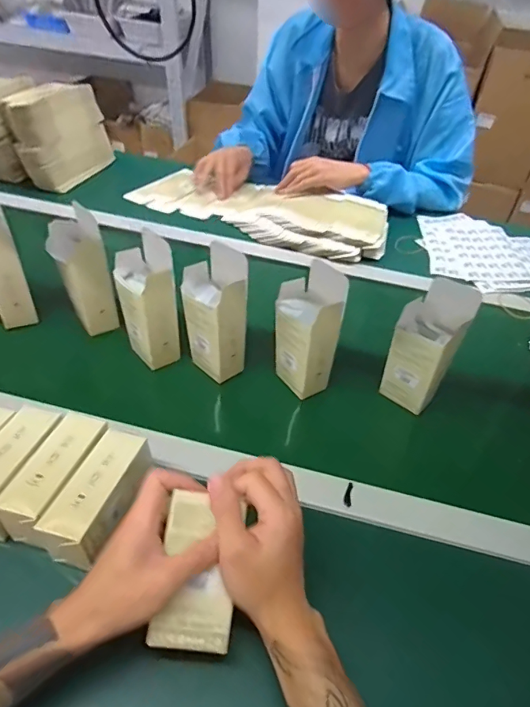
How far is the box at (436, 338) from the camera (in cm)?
54.0
